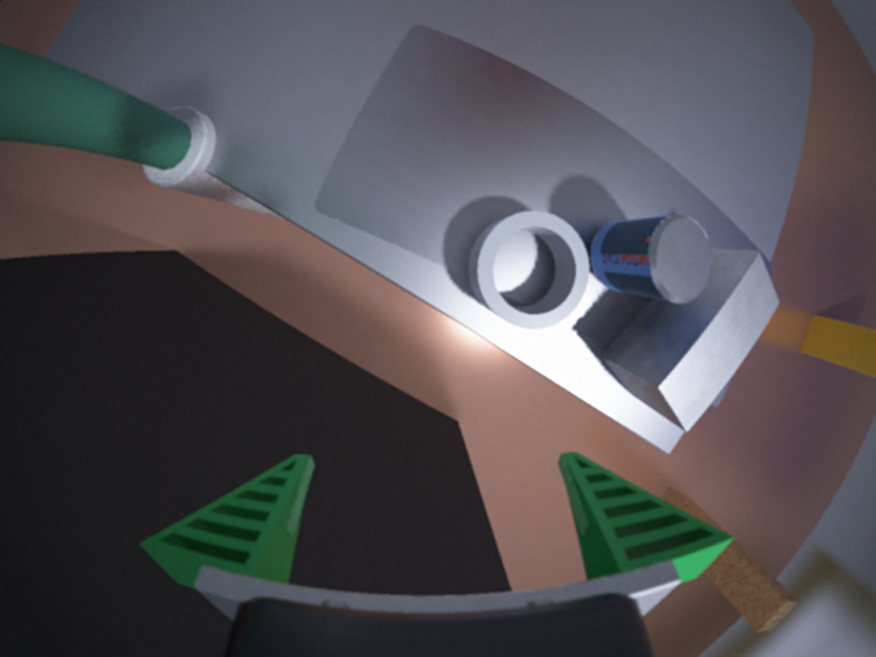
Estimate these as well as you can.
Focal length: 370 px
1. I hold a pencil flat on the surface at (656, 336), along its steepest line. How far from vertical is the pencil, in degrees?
about 0 degrees
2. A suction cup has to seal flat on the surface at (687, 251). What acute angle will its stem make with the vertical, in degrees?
about 0 degrees
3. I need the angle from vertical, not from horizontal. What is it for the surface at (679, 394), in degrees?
about 90 degrees
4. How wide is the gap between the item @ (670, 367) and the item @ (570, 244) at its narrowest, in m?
about 0.083m
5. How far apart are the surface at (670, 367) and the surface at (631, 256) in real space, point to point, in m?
about 0.102m
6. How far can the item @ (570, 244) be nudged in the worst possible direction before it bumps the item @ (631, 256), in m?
about 0.025m
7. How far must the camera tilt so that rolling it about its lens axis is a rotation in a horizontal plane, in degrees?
about 12 degrees
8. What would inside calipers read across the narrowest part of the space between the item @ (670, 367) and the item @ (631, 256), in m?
about 0.031m
